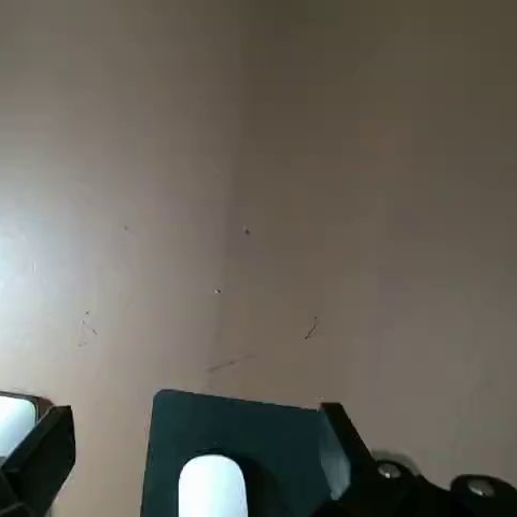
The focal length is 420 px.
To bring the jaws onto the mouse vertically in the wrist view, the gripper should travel 14.4 cm down.
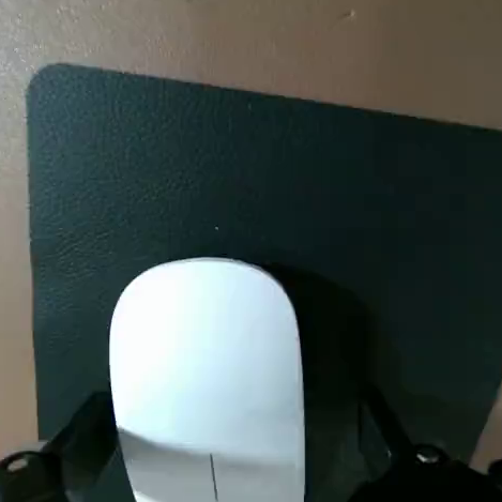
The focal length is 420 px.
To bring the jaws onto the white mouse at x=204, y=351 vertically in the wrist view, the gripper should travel 3.1 cm up.
